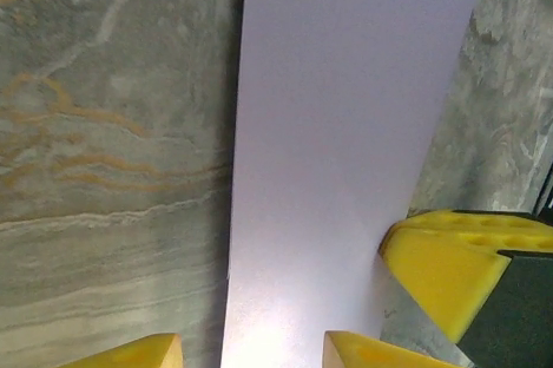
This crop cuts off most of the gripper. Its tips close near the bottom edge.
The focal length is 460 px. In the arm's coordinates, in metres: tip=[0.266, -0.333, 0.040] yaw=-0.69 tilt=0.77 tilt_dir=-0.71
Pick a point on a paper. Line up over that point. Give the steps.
Paper: at (356, 112)
Going straight down, the gripper lands at: (177, 299)
Offset right in the image ≈ 0.064 m
Offset up in the image ≈ 0.031 m
Image right, in the arm's axes = (cos(yaw), sin(yaw)) = (cos(-0.69), sin(-0.69)) = (0.771, -0.637)
Image up, in the arm's axes = (-sin(yaw), cos(yaw)) = (0.637, 0.771)
Move = offset right × image right + offset up × image up = 0.064 × (0.771, -0.637) + 0.031 × (0.637, 0.771) = (0.069, -0.017) m
Goal = tip + move = (0.266, -0.333) + (0.069, -0.017) = (0.335, -0.350) m
Length of the move = √(0.069² + (-0.017)²) = 0.071 m
Lined up before the move (within 0.02 m)? 0.071 ≥ 0.02, so no
